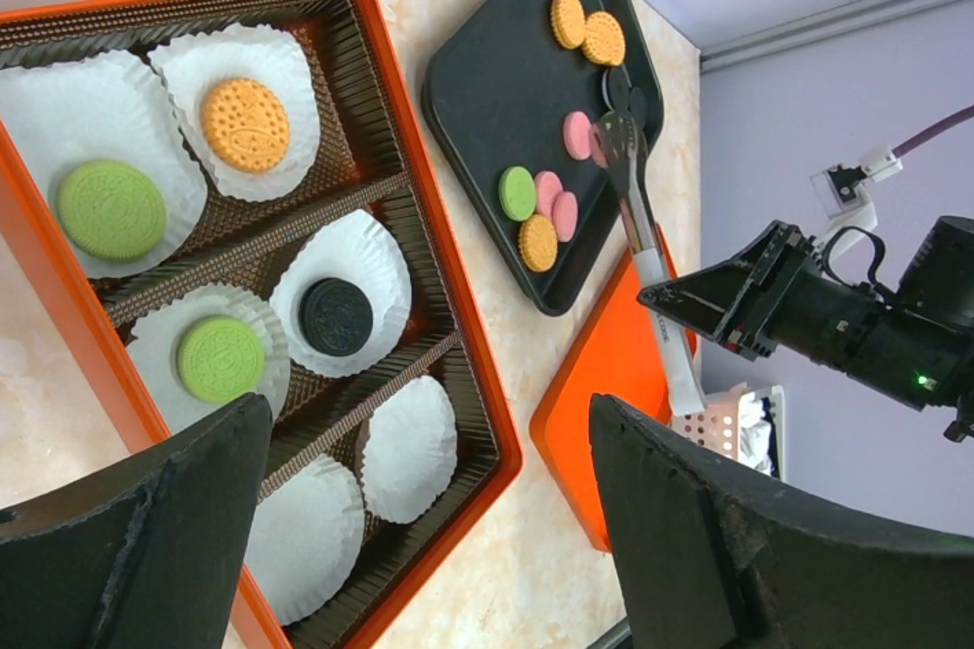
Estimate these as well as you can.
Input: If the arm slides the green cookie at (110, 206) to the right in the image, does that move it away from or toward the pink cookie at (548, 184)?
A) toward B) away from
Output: A
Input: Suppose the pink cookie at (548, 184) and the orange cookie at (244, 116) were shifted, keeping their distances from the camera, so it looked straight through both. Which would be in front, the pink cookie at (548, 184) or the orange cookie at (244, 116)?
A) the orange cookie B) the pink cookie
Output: A
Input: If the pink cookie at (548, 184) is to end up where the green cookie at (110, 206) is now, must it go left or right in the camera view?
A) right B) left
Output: B
